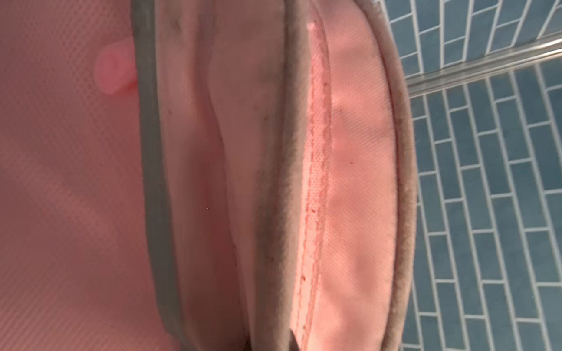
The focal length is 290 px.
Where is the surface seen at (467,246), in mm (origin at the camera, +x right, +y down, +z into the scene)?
(391, 139, 632)

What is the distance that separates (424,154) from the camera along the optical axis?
0.699m

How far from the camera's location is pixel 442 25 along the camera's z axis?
1.761 feet

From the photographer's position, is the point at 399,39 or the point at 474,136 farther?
the point at 474,136

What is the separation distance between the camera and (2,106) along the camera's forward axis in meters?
0.106

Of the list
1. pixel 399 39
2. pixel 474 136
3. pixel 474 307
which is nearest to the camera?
pixel 399 39

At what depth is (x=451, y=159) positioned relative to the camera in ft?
2.204

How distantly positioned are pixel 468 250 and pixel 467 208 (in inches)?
3.22

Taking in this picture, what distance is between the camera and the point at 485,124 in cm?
65.4

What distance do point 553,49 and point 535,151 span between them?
0.632 feet

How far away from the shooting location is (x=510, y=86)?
0.643m

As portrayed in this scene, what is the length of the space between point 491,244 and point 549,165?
0.585 feet

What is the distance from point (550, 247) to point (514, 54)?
366mm

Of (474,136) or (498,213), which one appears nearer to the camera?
(498,213)

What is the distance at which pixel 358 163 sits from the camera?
114mm

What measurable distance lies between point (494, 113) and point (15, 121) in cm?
78.7

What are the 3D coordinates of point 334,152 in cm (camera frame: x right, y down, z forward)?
(2.0, -0.8, 11.2)

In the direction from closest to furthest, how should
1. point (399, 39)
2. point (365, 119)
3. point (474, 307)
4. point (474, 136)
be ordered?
point (365, 119)
point (399, 39)
point (474, 307)
point (474, 136)

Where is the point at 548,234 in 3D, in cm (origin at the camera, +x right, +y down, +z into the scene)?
(50.7, 10.4, 57.8)

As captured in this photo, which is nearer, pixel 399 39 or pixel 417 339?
pixel 399 39

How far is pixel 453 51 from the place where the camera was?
24.47 inches

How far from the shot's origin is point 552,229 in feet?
1.889

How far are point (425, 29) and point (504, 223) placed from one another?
392 millimetres
